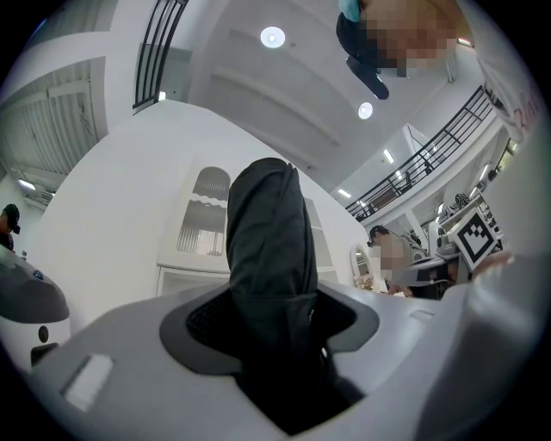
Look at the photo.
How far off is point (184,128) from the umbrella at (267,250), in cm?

Around 182.7 cm.

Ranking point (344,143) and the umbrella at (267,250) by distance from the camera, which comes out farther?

It would be point (344,143).

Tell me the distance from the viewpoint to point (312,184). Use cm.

Depth: 206.4 cm.

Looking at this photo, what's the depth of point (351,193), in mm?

Its depth is about 5740 mm.

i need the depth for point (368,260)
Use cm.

About 158.4 cm from the camera.

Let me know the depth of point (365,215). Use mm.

Close to 4307 mm.

